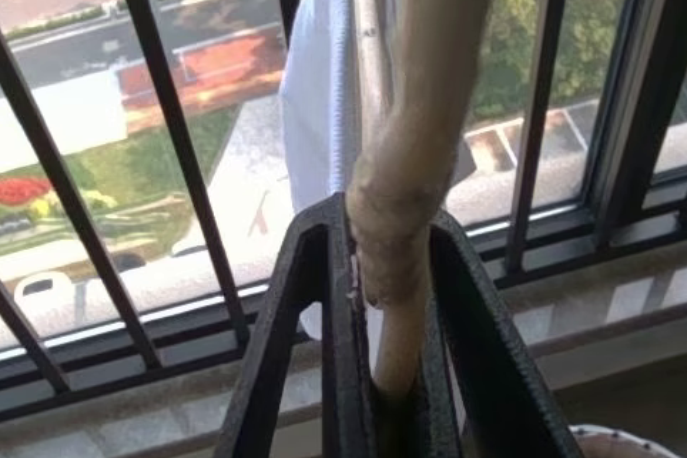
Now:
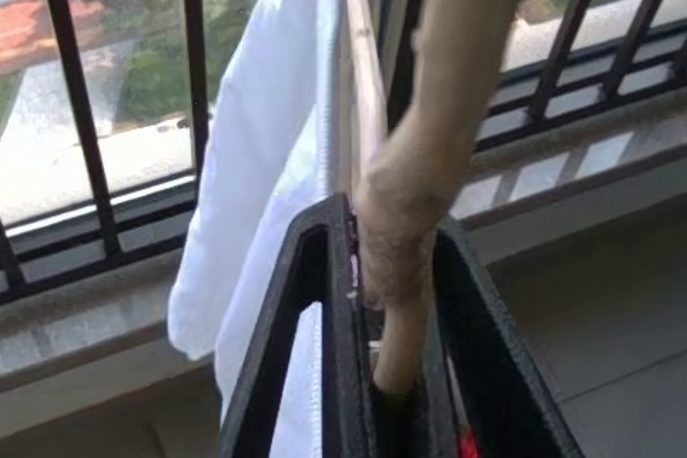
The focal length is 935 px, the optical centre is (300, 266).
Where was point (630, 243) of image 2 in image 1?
out of view
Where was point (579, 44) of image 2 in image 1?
out of view
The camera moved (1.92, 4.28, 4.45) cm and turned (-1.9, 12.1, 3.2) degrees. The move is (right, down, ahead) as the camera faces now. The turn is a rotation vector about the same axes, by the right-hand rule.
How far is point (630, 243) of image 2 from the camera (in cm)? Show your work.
Same point in image 1: out of view, so can't triangulate
Estimated depth ~ 142.5 cm
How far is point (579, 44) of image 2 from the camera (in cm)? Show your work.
Same point in image 1: out of view, so can't triangulate
Estimated depth ~ 121.1 cm
